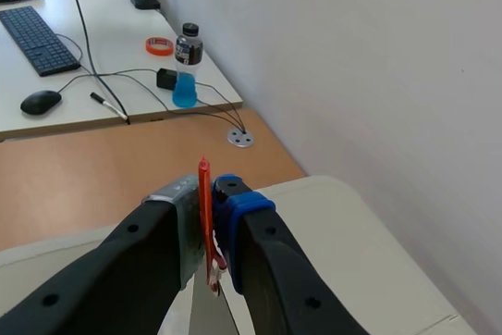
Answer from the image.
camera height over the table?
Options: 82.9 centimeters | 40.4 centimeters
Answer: 40.4 centimeters
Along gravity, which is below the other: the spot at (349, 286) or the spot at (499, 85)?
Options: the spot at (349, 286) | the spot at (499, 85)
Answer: the spot at (349, 286)
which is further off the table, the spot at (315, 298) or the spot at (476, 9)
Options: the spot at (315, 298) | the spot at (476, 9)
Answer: the spot at (315, 298)
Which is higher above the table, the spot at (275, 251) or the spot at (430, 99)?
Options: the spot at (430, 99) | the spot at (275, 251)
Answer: the spot at (275, 251)
